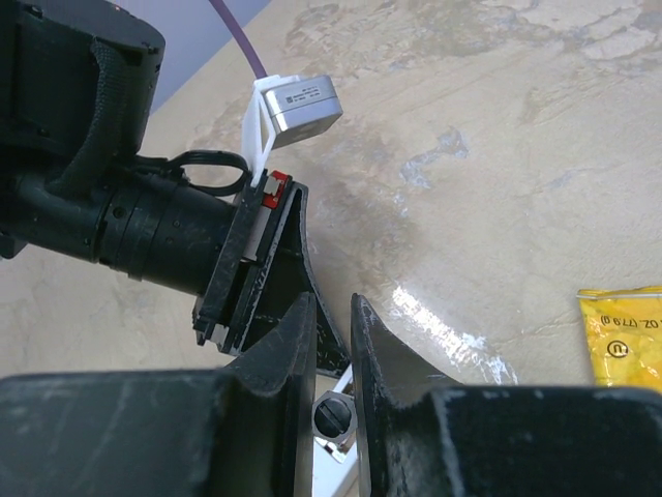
- lens-to-spot at x=535, y=174 distance: 27.5 cm
- lens-to-spot at x=347, y=296 distance: 29.0 cm
- lens-to-spot at x=449, y=324 distance: 25.4 cm
